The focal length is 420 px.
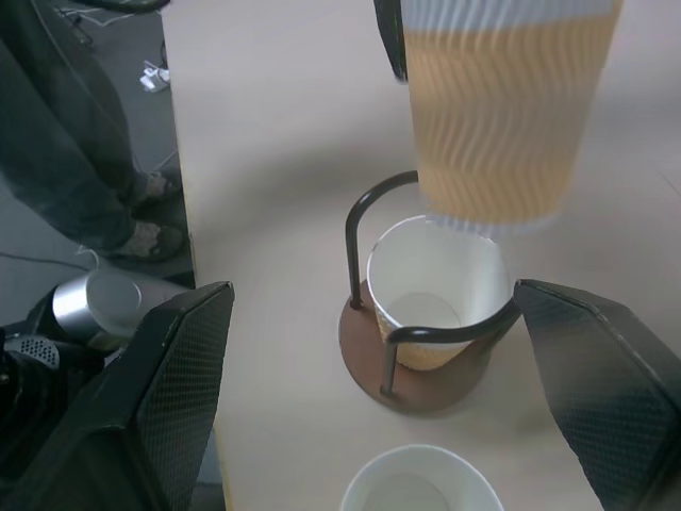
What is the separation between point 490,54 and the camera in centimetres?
12.0

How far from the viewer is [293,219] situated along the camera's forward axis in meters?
0.36

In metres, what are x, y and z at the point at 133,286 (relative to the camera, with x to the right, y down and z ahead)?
(-0.226, 0.032, 0.469)

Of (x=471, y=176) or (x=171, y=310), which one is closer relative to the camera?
(x=171, y=310)

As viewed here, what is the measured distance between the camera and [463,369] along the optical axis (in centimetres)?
28.2

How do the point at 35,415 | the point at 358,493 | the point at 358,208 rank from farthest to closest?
the point at 35,415, the point at 358,208, the point at 358,493

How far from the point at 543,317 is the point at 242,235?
29.7cm

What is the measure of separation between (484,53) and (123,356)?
0.392ft

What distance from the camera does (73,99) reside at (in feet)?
2.81

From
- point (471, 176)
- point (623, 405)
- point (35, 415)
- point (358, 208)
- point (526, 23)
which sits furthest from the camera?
point (35, 415)

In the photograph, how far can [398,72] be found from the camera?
157 millimetres

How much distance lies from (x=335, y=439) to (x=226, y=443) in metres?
0.07

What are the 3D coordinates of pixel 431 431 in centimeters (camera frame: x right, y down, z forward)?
(6.2, 11.2, 27.0)

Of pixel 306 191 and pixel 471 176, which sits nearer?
pixel 471 176

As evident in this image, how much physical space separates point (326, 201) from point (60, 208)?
0.82m

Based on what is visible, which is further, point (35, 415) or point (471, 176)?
point (35, 415)

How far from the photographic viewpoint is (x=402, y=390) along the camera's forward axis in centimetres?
28.1

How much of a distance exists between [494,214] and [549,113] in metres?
0.04

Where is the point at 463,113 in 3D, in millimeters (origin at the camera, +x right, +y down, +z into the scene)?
(41, -46, 134)

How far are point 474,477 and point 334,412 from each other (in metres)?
0.12

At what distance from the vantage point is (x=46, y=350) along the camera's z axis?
35.8 cm

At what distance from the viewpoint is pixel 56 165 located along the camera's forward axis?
0.85 meters

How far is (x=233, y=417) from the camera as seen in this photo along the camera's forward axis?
11.33 inches
